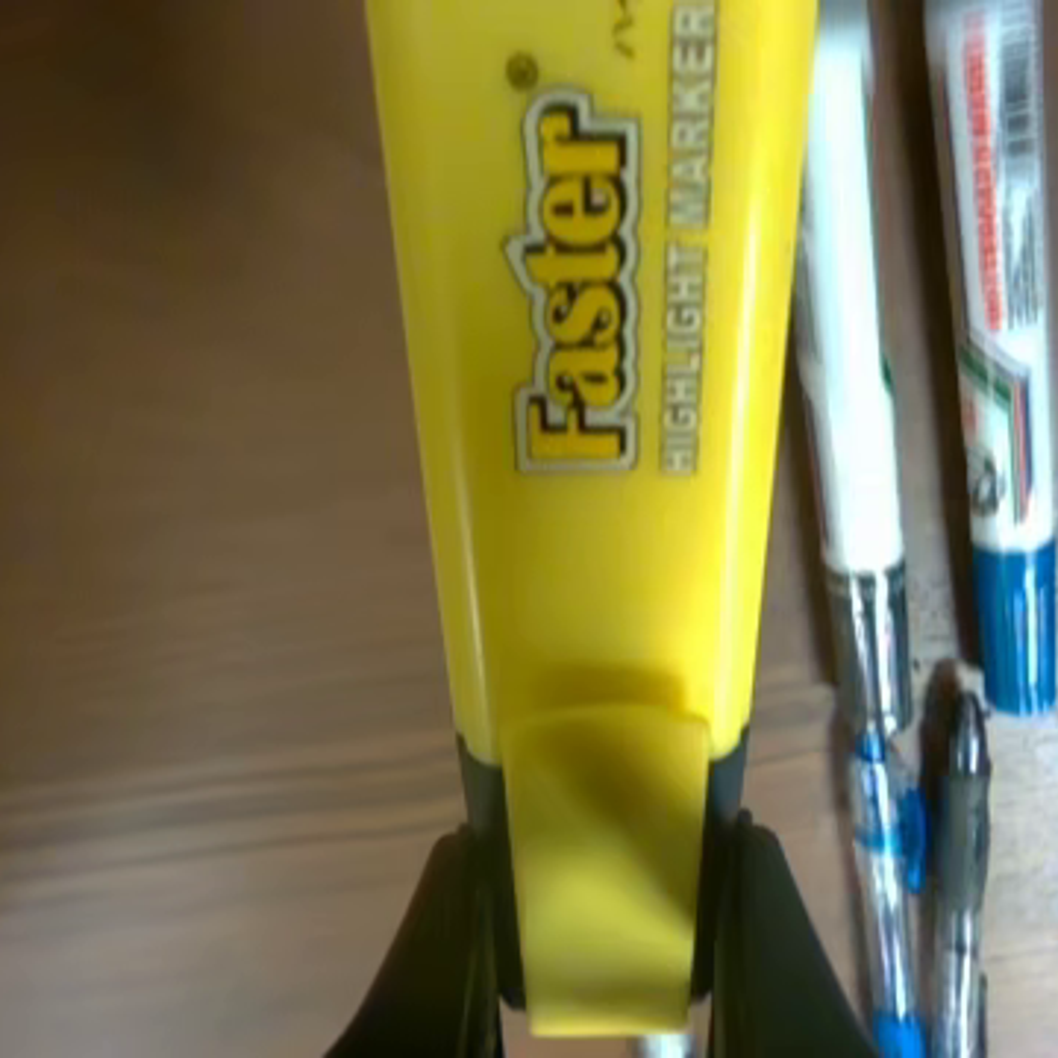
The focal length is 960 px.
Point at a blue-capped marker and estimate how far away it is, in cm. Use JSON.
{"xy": [1003, 489], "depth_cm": 17.3}
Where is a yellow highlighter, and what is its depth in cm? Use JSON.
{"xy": [592, 119], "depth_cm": 5.7}
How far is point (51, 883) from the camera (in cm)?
23.4
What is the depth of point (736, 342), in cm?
6.4
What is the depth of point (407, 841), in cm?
22.7
